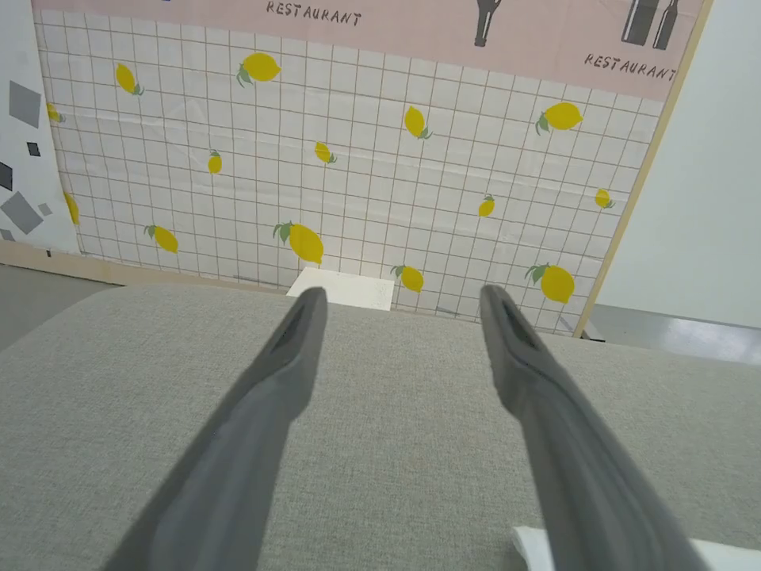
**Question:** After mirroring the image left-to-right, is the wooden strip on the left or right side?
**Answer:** left

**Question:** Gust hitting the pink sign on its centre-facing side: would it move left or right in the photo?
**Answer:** right

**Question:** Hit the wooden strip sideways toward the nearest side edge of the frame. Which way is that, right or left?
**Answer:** right

